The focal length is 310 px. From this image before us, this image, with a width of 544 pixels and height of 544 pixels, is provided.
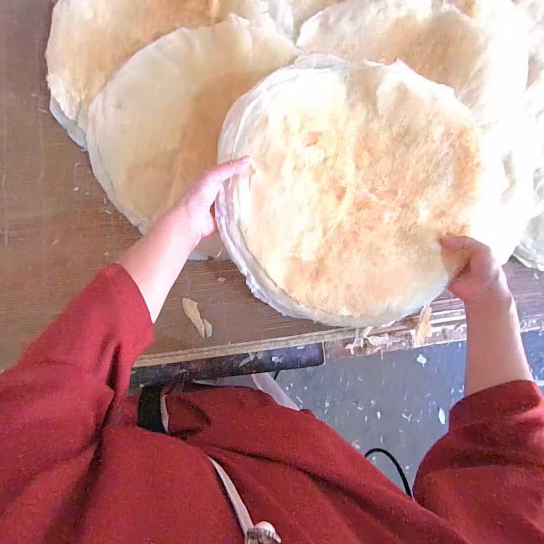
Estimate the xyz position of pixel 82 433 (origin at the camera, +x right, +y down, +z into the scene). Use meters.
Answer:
(-0.139, 0.119, 0.227)

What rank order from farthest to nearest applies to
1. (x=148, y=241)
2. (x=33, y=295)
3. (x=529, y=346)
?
1. (x=529, y=346)
2. (x=33, y=295)
3. (x=148, y=241)

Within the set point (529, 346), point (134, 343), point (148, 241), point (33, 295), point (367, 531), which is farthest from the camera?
point (529, 346)

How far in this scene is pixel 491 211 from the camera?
0.48 m

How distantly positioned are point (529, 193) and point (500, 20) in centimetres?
29.2

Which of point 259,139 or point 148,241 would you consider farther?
point 259,139

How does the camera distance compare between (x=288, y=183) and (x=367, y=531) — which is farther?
(x=288, y=183)

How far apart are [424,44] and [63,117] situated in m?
0.57

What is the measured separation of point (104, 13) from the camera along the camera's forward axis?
1.599ft

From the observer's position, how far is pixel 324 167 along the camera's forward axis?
1.401ft

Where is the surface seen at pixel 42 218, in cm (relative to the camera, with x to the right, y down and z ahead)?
(-34.5, -8.1, 46.4)

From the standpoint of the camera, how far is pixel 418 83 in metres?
0.43

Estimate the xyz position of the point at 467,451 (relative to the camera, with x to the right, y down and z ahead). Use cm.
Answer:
(21.4, 19.6, 33.8)

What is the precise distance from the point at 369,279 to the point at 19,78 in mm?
613

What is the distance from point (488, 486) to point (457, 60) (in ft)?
1.87

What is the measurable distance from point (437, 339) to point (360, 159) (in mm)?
313

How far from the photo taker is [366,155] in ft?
1.46

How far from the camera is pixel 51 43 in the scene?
18.48 inches

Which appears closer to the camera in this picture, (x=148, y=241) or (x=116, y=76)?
(x=148, y=241)

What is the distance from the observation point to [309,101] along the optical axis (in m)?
0.42

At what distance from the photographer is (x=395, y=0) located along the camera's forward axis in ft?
1.57

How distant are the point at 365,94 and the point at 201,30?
285 millimetres

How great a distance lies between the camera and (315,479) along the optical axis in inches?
9.91
